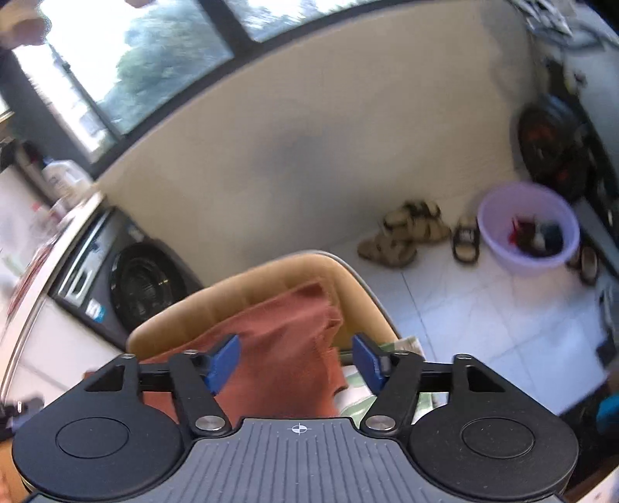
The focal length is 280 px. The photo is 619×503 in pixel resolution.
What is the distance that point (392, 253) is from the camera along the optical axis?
124.3 cm

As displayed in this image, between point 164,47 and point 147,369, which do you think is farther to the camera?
point 164,47

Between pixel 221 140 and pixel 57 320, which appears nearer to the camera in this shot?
pixel 57 320

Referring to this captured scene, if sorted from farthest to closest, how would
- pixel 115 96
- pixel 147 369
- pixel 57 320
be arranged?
1. pixel 115 96
2. pixel 57 320
3. pixel 147 369

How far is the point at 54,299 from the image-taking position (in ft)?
2.602

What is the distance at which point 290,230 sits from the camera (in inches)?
56.28

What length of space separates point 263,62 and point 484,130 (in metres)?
1.019

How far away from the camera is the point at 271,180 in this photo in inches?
48.91

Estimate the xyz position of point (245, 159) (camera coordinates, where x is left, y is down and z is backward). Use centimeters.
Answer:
(21.4, -45.8, -117.0)

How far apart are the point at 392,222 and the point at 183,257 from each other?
108.7cm

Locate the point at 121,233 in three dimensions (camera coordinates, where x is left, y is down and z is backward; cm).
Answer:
(83.7, -16.3, -121.7)

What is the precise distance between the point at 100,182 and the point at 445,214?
67.49 inches

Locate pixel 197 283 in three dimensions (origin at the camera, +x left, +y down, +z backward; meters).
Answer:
(0.549, 0.088, -1.562)

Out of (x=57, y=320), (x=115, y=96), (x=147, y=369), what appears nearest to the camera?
(x=147, y=369)

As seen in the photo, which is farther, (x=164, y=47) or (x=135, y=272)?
(x=135, y=272)

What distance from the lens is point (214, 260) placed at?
60.89 inches

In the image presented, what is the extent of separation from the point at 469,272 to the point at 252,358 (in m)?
1.111

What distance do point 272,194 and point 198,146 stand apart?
397mm

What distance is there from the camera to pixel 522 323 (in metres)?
0.827

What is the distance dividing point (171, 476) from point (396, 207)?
57.89 inches

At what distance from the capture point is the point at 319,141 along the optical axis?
1124 mm

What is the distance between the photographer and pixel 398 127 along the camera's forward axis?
107.4 cm

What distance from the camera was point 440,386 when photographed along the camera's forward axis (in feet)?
0.251
